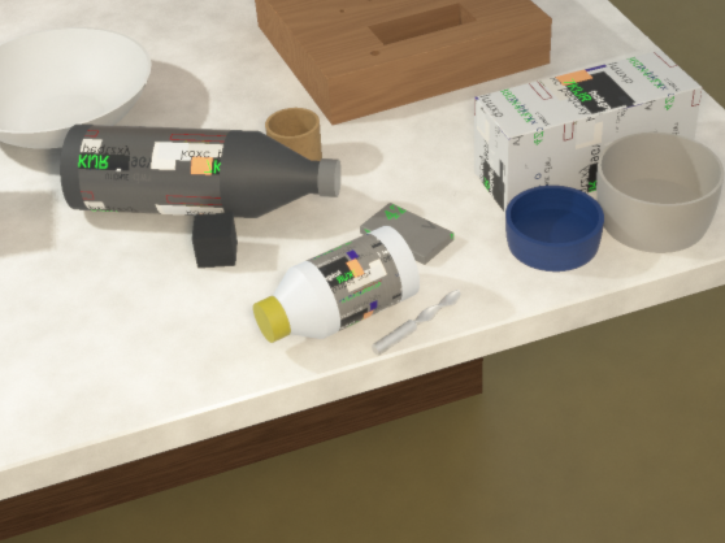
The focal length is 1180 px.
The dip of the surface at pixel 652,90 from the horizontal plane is 0 degrees.
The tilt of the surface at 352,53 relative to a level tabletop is 0 degrees.
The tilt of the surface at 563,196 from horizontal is 87 degrees.
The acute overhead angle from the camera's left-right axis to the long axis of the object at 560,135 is 20 degrees.
